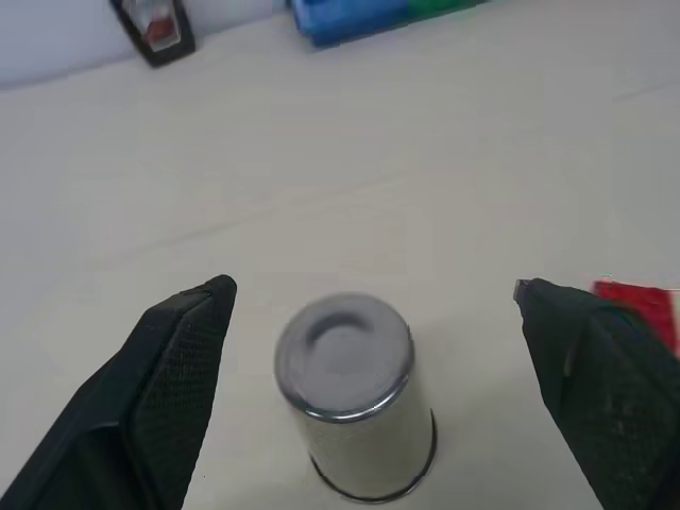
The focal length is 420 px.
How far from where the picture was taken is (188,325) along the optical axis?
0.241 feet

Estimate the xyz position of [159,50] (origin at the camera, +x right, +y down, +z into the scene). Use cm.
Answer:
(-20.7, -23.8, 47.6)

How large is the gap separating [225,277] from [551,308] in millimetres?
72

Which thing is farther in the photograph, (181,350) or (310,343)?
(310,343)

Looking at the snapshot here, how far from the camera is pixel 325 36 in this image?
0.447 metres

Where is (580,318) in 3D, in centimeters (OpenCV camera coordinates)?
(4.2, 1.1, 7.2)

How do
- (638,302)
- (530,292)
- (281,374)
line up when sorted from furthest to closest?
(638,302), (281,374), (530,292)

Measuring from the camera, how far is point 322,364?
5.12 inches

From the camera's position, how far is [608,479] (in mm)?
68

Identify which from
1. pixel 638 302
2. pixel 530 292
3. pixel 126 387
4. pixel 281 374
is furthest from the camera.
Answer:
pixel 638 302

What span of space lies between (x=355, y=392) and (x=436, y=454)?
0.069 metres

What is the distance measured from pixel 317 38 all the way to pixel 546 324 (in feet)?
1.466

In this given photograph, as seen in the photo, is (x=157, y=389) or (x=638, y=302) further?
(x=638, y=302)

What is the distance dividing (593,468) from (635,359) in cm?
2.3

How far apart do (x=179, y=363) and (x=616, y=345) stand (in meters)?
0.070

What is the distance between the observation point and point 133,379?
0.060 m

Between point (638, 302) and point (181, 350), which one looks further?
point (638, 302)

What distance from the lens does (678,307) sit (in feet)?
0.596

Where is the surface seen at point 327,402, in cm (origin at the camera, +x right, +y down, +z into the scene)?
(-0.4, 4.3, 12.3)

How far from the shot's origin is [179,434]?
69 mm

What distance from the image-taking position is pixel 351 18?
1.421 ft

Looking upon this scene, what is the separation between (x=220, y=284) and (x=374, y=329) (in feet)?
0.186

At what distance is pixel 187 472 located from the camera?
0.072 metres
